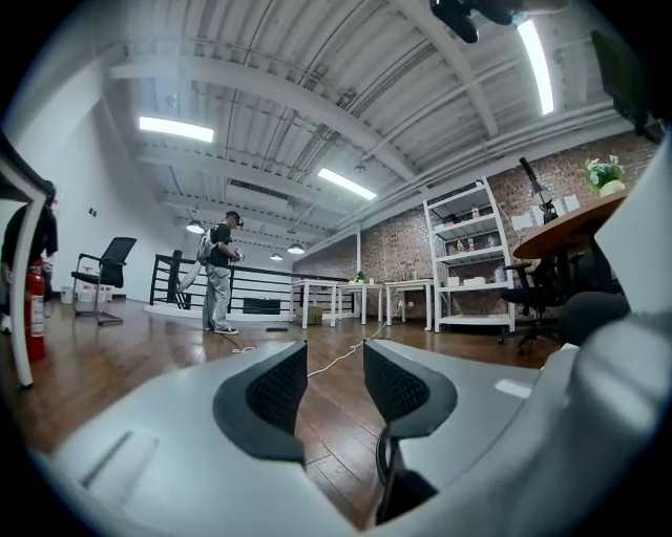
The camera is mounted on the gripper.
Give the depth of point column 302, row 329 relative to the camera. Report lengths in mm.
Approximately 2211mm.
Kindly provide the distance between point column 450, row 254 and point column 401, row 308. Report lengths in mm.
They're about 1419mm apart.
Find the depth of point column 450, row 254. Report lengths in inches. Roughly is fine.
Point column 450, row 254 sits about 95in away.
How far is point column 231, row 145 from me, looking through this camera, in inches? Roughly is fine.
Maybe 84in.
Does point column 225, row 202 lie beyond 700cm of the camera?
no
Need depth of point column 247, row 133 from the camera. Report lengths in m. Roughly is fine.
Point column 247, row 133 sits about 1.97m away.
